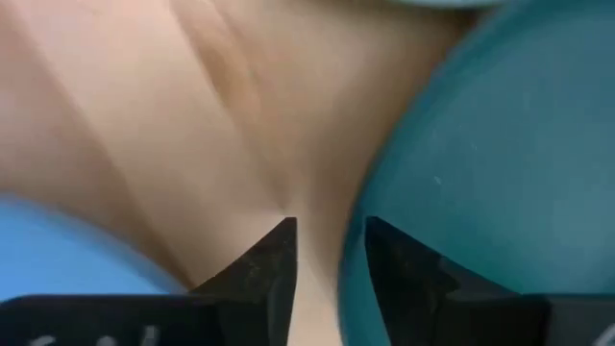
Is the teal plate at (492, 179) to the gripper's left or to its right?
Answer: For the teal plate at (492, 179), it's right.
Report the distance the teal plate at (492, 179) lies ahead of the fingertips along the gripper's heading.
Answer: 1.4 centimeters forward.
